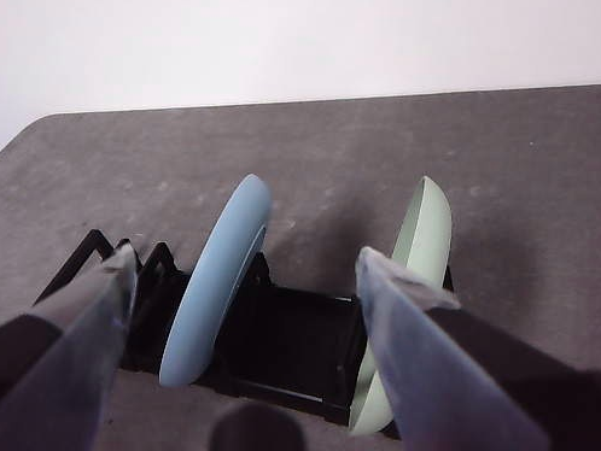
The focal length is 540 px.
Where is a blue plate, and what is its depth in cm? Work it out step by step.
Position in the image: (216, 288)
Edge pixels: (170, 386), (261, 181)
Size in pixels = sqrt((261 - 170)^2 + (386 - 181)^2) = 224 px
Actual size: about 18.0 cm
Depth = focal length * actual size / size in pixels = 540 * 18.0 / 224 = 43.4 cm
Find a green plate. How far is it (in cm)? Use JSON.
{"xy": [431, 235], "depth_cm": 34.7}
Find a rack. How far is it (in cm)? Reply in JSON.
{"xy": [275, 335], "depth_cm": 53.6}
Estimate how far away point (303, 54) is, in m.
0.811
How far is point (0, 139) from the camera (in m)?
1.202
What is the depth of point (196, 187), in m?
0.771
